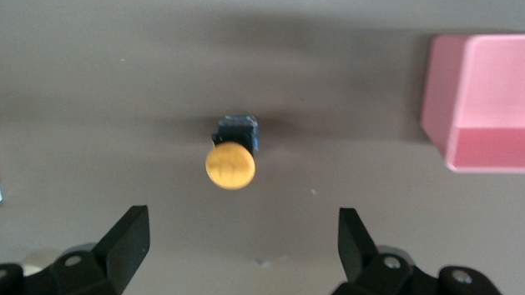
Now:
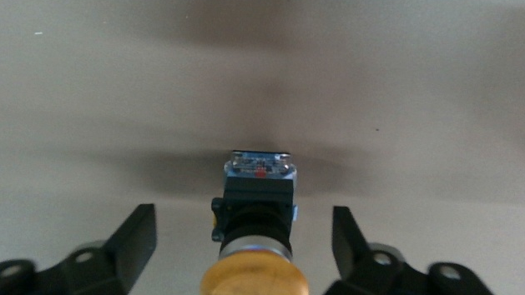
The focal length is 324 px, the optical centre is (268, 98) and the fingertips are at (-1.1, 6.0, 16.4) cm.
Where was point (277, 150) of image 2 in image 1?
[248, 114]
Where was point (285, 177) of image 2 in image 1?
[250, 125]
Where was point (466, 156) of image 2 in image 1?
[357, 113]
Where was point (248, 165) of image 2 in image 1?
[232, 121]
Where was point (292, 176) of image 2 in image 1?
[254, 125]
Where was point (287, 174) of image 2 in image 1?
[252, 124]
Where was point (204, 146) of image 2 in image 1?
[207, 113]
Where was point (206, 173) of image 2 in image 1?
[208, 129]
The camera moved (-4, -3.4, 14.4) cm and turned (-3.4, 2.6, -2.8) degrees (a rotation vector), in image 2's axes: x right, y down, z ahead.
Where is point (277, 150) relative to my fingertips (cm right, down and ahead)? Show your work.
In image 1: (248, 114)
Lens distortion: small
With the camera's turn undone = (248, 114) rotated by (3.4, -2.6, 2.8) degrees = (233, 93)
Disparity in y = 93 - 150 = -57 px
Pixels from centre = 93 - 98 = -5 px
Depth = (focal length * move down - pixels from centre * move ahead) / disparity = (324 * (-3.4) - (-5) * 14.4) / (-57) = (-1101.6 - (-72)) / (-57) = -1029.6 / (-57) = 18.1 cm
Right of the camera = (x - centre x) * depth / focal length = (277 - 268) * 18.1 / 324 = 0.5 cm
Down from the camera = (y - centre y) * depth / focal length = (150 - 98) * 18.1 / 324 = 2.9 cm
From the fingertips = (right, down, depth) - fingertips = (0.5, 2.9, 18.1) - (-1.1, 6.0, 16.4) = (1.6, -3.1, 1.7) cm
Between the fingers? no
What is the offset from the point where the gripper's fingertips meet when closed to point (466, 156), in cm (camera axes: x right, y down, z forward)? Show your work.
In image 1: (357, 113)
Lens distortion: small
With the camera's turn undone = (357, 113) rotated by (3.4, -2.6, 2.8) degrees = (341, 98)
Disparity in x = 341 - 466 = -125 px
Pixels from centre = 341 - 268 = 73 px
Depth = (focal length * move right - pixels from centre * move ahead) / disparity = (324 * (-4) - 73 * 14.4) / (-125) = (-1296 - 1051.2) / (-125) = -2347.2 / (-125) = 18.8 cm
Right of the camera = (x - centre x) * depth / focal length = (466 - 268) * 18.8 / 324 = 11.5 cm
Down from the camera = (y - centre y) * depth / focal length = (156 - 98) * 18.8 / 324 = 3.4 cm
From the fingertips = (right, down, depth) - fingertips = (11.5, 3.4, 18.8) - (-1.1, 6.0, 16.4) = (12.6, -2.6, 2.4) cm
Between the fingers? no
